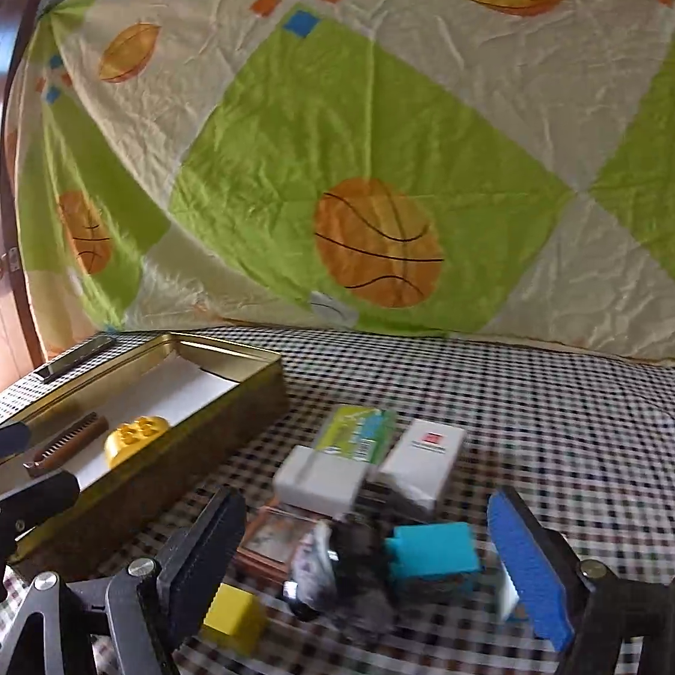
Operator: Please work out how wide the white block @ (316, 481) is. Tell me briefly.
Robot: Around 4.8 cm, I'd say.
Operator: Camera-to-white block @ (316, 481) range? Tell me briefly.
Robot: 20.3 cm or so.
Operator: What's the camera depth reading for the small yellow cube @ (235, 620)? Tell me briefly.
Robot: 13.4 cm.
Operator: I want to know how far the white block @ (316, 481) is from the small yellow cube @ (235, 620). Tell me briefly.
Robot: approx 9.1 cm
